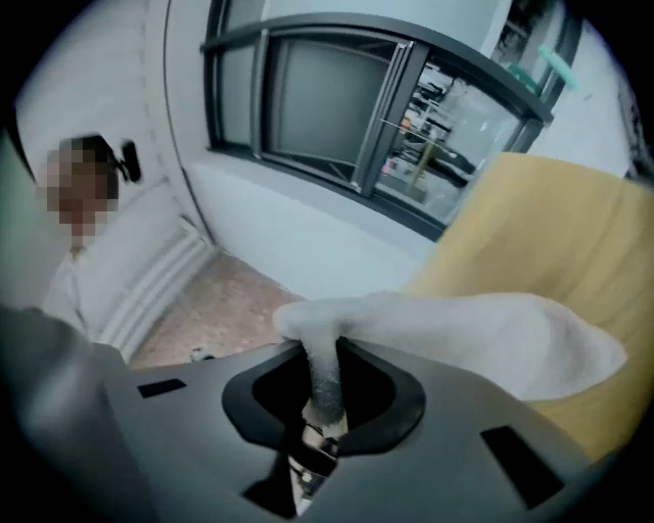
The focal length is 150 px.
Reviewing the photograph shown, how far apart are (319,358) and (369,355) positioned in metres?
0.034

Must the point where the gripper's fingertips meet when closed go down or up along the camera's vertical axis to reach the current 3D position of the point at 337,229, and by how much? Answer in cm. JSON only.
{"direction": "up", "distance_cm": 22.5}

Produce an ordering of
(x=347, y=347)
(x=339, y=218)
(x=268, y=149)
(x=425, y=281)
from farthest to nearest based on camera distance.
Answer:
(x=268, y=149)
(x=339, y=218)
(x=425, y=281)
(x=347, y=347)

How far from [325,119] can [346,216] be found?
0.732 m

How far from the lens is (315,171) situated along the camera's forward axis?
0.882 metres

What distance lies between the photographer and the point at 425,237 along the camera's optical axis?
0.828m

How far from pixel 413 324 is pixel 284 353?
10.1 cm

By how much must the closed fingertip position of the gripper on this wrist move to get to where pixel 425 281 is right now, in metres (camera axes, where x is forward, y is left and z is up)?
(0.262, -0.265, 0.002)

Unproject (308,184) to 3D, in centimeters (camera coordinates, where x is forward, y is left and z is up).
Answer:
(90.6, 12.7, 49.0)

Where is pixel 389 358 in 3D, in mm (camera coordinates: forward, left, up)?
(73, -34, -52)

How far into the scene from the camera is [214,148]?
1.052 m

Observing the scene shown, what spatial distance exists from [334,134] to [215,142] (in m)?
1.213

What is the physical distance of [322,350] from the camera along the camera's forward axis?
9.4 centimetres

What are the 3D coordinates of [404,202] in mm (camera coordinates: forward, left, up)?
(961, -521, 410)

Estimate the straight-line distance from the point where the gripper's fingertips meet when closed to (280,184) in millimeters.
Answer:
956

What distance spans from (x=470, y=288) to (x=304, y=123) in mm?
1291

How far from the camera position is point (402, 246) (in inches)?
28.64

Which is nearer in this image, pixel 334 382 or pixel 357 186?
pixel 334 382

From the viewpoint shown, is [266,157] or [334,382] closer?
[334,382]

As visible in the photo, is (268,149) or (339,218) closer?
(339,218)

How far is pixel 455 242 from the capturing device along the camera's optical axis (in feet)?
0.991

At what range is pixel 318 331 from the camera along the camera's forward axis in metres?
0.099

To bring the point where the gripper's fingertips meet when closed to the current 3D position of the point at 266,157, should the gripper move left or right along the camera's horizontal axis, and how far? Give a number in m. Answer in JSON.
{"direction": "left", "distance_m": 0.440}

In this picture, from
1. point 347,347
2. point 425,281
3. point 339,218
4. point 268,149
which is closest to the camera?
point 347,347

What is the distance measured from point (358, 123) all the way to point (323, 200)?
0.596 meters

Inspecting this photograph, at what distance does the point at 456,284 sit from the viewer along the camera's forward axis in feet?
0.817

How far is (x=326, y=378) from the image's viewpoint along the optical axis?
0.089m
